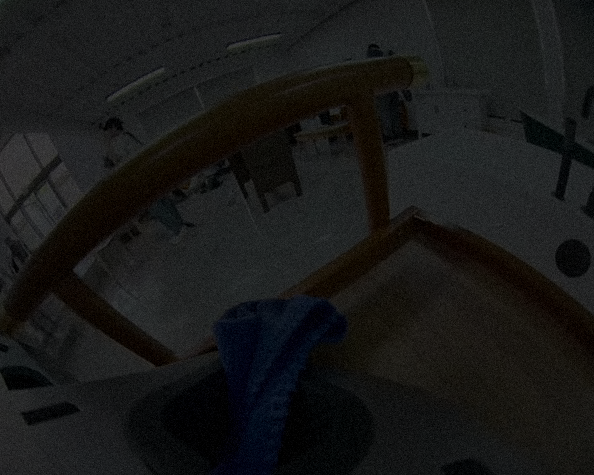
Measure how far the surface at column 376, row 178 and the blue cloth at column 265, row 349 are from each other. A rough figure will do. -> 14 cm
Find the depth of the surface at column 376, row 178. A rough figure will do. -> 15 cm
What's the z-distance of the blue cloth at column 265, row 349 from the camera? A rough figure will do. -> 7 cm
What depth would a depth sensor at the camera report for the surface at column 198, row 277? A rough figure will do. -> 139 cm
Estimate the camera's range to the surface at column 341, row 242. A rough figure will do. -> 131 cm
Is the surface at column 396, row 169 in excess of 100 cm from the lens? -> no
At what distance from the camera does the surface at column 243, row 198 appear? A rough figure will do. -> 254 cm
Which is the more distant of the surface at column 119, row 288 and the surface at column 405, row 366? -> the surface at column 119, row 288
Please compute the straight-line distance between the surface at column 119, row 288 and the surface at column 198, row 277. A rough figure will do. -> 130 cm
